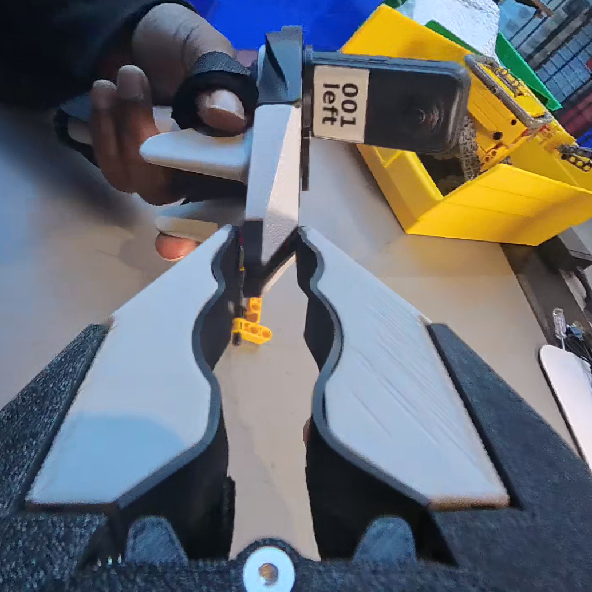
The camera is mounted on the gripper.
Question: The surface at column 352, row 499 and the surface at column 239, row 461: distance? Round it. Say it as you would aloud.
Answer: sixteen centimetres

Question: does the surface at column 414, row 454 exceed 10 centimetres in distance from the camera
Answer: no

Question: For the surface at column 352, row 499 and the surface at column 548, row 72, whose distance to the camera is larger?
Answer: the surface at column 548, row 72

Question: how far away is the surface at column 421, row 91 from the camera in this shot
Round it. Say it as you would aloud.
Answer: twenty-three centimetres

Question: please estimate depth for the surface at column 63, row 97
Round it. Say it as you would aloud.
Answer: twenty-seven centimetres

